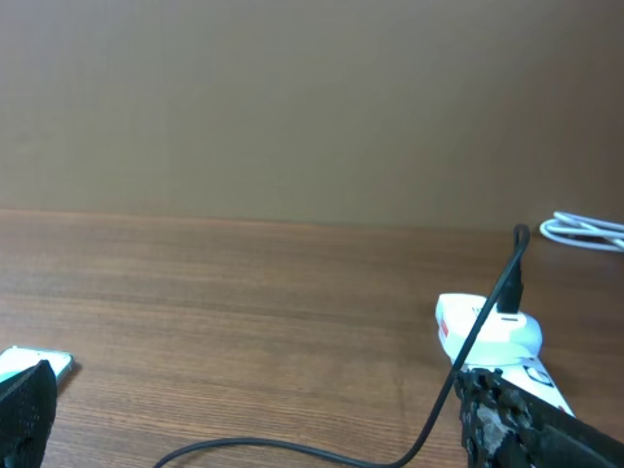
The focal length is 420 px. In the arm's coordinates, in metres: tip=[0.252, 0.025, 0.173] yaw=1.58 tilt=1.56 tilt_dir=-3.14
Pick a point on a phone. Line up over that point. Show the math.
Phone: pixel (17, 359)
Where the gripper would land: below the image
Offset right in the image ≈ -0.207 m
Offset up in the image ≈ 0.206 m
Image right, in the arm's axes = (cos(yaw), sin(yaw)) = (cos(1.58), sin(1.58)) = (-0.009, 1.000)
Image up, in the arm's axes = (-sin(yaw), cos(yaw)) = (-1.000, -0.009)
Move = offset right · image right + offset up · image up = -0.207 · (-0.009, 1.000) + 0.206 · (-1.000, -0.009) = (-0.204, -0.209) m
Goal = tip + move = (0.252, 0.025) + (-0.204, -0.209) = (0.048, -0.184) m
Length of the move = √((-0.204)² + (-0.209)²) = 0.292 m
Lined up to begin with (within 0.02 m)? 0.292 ≥ 0.02, so no
